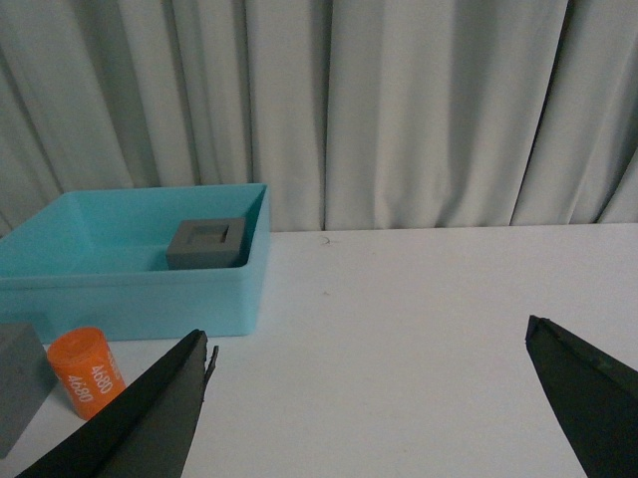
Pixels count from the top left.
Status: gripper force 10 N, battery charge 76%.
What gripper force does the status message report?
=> 10 N.
Which has more distance from the camera: the spot at column 237, row 362 or the box near column 135, row 263? Tell me briefly.
=> I'd go with the box near column 135, row 263.
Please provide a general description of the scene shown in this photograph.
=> A white tabletop stands before pale grey curtains, with an open light blue bin on the left holding a dark grey block. An orange cylinder with white lettering and another grey block lie near the bin. Dark gripper fingers are visible at the lower edges of the view.
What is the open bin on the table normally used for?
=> Holding or storing items.
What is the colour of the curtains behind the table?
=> The curtains are pale grey.
